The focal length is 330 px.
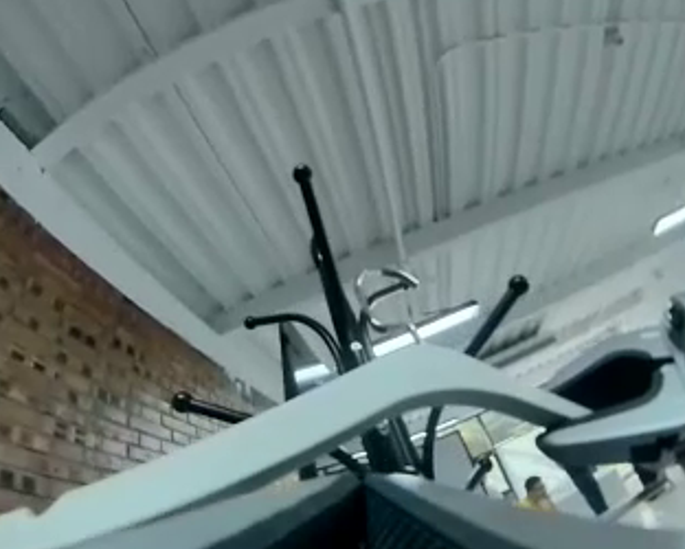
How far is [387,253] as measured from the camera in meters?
2.022

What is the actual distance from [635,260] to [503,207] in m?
2.430

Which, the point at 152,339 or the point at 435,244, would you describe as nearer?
the point at 152,339

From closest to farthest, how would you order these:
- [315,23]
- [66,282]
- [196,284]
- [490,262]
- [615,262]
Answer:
[66,282] → [315,23] → [196,284] → [490,262] → [615,262]

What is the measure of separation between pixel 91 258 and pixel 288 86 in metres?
1.043

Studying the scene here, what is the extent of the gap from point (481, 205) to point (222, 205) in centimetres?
154.6

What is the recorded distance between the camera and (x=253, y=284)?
201.5cm

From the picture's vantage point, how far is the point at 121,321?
1.171m

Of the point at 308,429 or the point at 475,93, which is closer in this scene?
the point at 308,429

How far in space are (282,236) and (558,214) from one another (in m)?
2.102

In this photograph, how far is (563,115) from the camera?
1681 mm

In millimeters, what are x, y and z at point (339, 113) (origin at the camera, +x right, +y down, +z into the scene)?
(-15, -721, 1425)

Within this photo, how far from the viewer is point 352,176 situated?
168.4cm

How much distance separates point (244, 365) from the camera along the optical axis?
83.50 inches

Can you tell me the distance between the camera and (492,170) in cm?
187.2

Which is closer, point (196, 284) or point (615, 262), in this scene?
point (196, 284)

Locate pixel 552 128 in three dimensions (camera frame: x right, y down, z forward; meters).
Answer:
(1.232, -0.900, 1.733)

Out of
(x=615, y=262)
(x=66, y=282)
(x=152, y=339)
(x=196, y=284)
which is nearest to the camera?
(x=66, y=282)

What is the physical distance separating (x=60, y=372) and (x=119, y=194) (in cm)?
88.0

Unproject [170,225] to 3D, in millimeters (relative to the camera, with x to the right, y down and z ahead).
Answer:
(-856, -262, 1554)

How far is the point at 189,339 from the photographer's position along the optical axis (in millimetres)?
1605

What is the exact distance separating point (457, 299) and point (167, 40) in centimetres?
266.0

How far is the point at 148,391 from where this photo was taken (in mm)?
1139
